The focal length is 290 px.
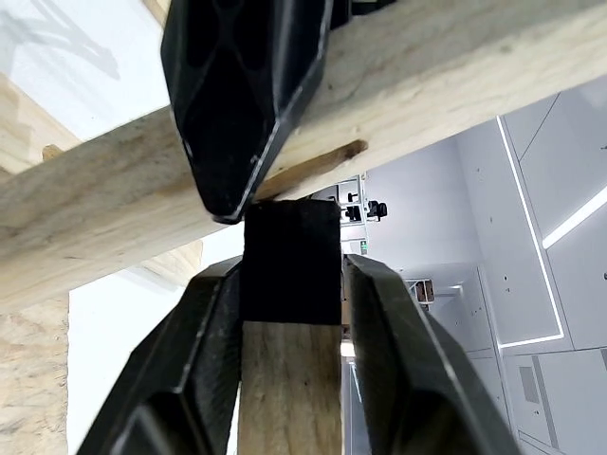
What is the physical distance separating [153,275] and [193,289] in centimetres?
15.7

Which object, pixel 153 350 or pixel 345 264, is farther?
pixel 345 264

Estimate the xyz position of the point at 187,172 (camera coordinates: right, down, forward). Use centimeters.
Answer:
(-2.6, -1.7, 6.5)

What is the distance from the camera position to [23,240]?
0.070 meters

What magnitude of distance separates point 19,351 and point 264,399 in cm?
10.3

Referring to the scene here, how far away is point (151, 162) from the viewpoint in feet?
0.215

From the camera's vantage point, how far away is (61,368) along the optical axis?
125 mm

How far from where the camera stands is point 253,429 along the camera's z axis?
8.4cm

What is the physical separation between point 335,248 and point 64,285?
9.0 centimetres

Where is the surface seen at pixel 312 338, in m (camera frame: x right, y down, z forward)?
(0.003, 0.027, 0.083)

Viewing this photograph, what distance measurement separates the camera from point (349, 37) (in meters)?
0.054

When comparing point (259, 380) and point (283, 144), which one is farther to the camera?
point (259, 380)

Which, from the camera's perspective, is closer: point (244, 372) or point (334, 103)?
point (334, 103)

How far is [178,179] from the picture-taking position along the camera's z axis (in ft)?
0.211

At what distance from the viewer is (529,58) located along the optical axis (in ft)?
0.178

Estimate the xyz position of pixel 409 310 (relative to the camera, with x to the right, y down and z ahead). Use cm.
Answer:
(2.3, 1.4, 6.1)

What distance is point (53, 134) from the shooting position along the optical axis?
0.507 feet

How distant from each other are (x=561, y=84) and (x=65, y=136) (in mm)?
217

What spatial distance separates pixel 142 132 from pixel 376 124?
0.052 meters

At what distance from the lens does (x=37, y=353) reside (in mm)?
116

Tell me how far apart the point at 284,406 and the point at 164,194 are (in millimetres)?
66
